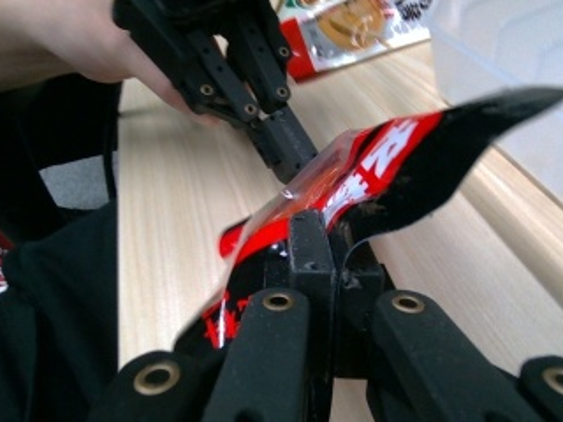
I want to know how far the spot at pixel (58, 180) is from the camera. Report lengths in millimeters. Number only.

1425

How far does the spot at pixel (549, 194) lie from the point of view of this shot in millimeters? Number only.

176

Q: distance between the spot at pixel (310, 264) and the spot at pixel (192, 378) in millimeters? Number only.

33

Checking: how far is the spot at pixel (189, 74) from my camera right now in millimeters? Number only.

189

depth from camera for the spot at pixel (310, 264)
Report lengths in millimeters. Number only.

79

